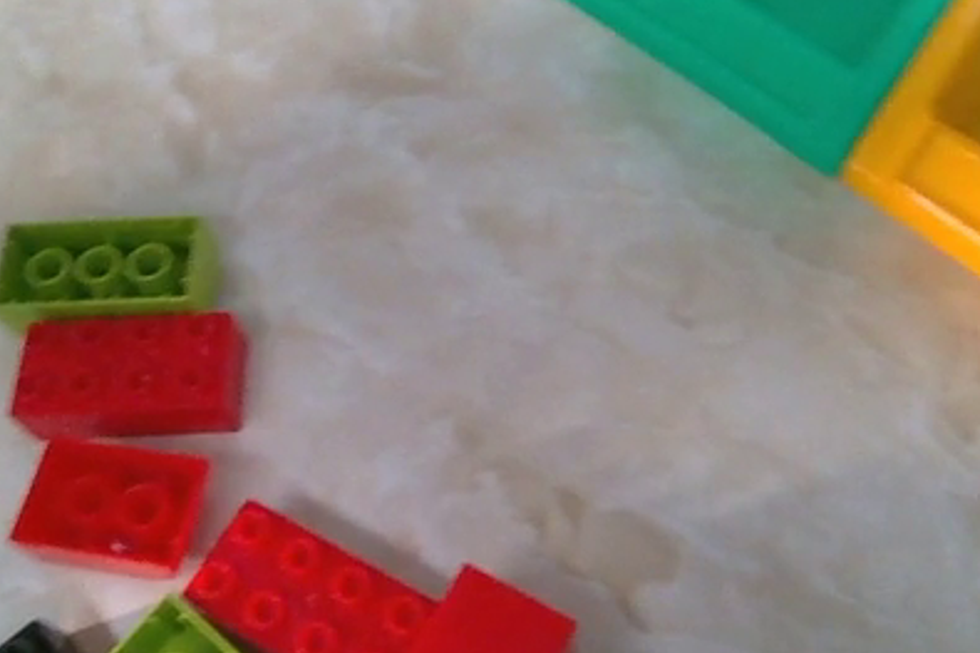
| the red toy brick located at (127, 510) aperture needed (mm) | 34 |
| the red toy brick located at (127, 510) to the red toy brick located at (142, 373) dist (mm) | 43 |
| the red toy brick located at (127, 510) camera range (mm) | 263 |
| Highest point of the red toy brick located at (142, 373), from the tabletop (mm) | 21 |
